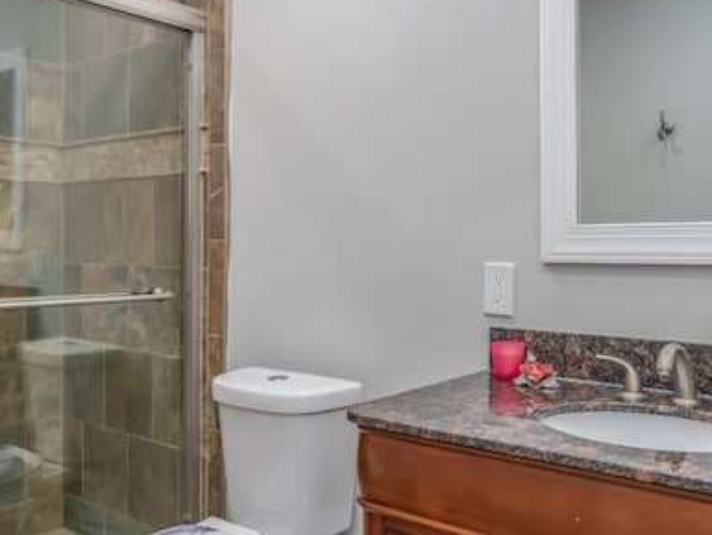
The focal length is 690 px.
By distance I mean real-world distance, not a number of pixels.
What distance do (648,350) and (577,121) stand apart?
499mm

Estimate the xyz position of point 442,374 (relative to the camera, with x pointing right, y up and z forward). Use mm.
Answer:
(213, -259, 1654)

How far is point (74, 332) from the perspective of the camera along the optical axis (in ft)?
7.33

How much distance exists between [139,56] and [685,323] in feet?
5.73

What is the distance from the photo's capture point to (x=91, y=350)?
7.42 ft

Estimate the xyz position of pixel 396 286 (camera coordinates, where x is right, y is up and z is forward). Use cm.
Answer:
(11, -5, 174)

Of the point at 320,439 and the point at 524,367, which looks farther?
the point at 320,439

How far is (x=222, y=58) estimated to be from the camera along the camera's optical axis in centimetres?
218

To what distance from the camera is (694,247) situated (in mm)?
1242

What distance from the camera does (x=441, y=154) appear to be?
1649 millimetres

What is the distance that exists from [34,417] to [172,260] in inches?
24.2

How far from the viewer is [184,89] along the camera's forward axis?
2.22m

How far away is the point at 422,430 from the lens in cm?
107

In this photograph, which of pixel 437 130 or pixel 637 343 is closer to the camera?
pixel 637 343

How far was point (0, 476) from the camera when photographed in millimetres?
2143

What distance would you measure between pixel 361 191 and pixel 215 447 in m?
0.97

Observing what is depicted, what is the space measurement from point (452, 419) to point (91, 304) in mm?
1455

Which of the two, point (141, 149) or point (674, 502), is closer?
point (674, 502)

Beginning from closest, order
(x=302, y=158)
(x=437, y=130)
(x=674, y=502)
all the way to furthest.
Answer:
(x=674, y=502), (x=437, y=130), (x=302, y=158)

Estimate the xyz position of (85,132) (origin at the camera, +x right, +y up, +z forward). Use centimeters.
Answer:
(-81, 41, 221)

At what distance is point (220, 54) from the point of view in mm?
2185

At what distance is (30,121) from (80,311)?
0.58 meters

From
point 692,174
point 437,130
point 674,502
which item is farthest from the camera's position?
point 437,130
